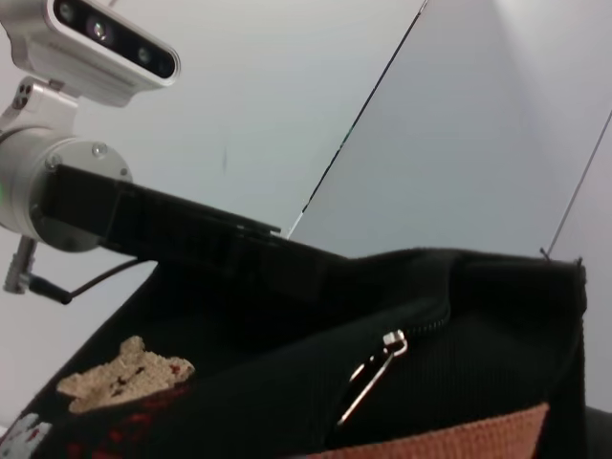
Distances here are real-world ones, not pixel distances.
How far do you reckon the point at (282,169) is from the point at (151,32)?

10.7 in

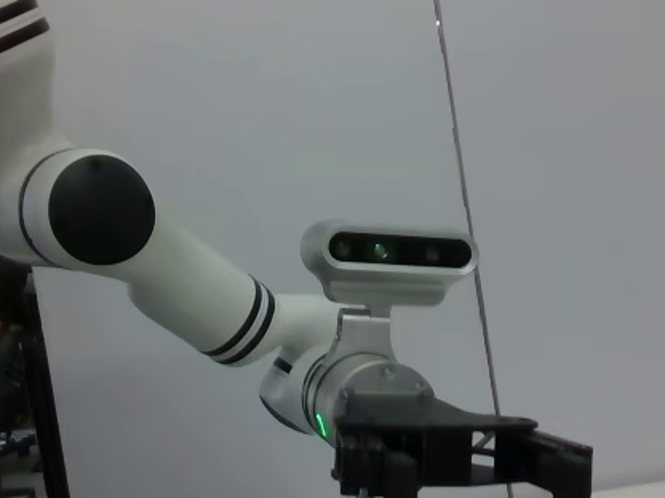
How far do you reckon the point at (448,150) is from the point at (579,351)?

8.6 in

